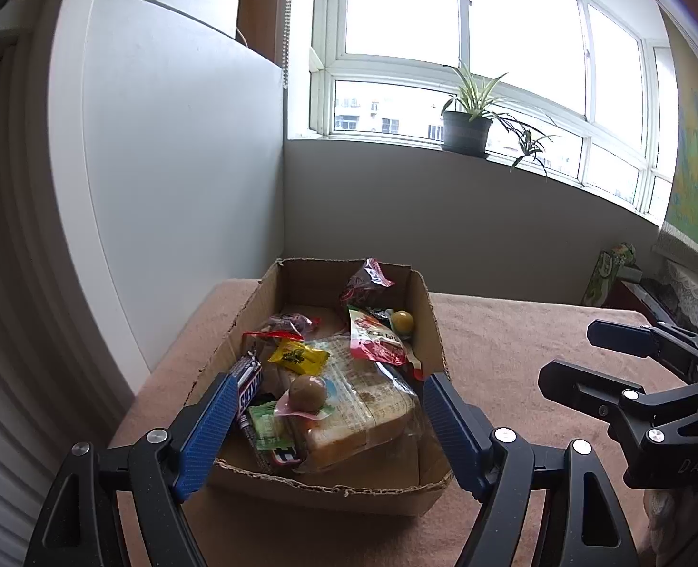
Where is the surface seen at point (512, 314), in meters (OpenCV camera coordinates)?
(0.235, 0.041, 0.371)

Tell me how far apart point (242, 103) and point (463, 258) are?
0.697 m

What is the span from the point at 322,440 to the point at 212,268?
323 millimetres

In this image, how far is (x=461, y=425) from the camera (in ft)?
0.260

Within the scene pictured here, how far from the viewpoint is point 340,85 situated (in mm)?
1234

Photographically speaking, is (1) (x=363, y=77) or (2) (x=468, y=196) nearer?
(2) (x=468, y=196)

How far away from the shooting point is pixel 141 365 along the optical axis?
0.738 feet

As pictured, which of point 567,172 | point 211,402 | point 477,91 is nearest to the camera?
point 211,402

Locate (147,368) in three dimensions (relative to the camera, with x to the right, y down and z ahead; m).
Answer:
(-0.203, 0.084, 0.236)

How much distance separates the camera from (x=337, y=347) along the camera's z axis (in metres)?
0.237

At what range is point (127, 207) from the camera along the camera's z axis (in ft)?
0.662

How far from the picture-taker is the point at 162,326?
0.273 metres

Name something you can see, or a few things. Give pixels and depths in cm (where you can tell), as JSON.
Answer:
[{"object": "yellow-green ball", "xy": [403, 322], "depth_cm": 28.7}, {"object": "dark red bag", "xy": [365, 282], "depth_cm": 30.7}, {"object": "big window", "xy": [479, 53]}, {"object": "clear wrap", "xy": [358, 392]}, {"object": "brown cardboard box", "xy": [351, 498], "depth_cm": 11.9}, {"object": "green packet", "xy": [268, 427], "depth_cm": 17.4}]

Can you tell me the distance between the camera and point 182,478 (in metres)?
0.056

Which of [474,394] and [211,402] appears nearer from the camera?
[211,402]

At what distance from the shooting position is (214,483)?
0.147 m

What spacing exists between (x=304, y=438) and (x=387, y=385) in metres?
0.071

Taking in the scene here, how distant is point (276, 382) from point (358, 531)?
0.132 m
